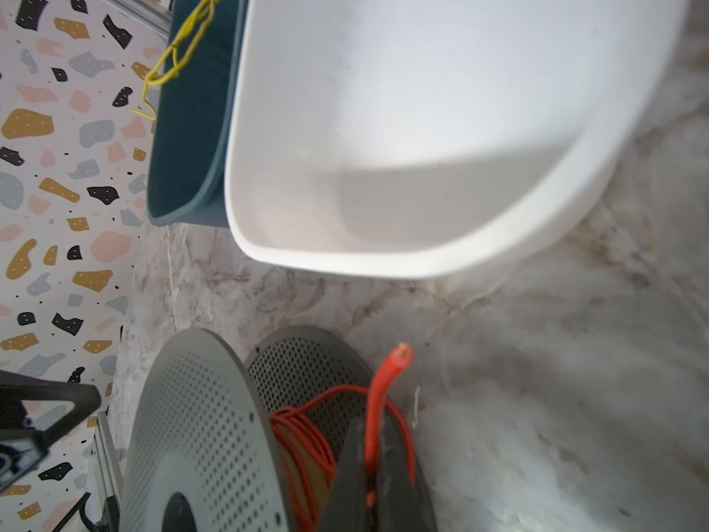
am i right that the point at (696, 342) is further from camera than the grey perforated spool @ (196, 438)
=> No.
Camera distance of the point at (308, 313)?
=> About 20.2 centimeters.
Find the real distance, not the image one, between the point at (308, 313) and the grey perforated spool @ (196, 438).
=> About 8.6 centimeters.
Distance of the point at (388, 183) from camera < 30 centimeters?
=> Yes.
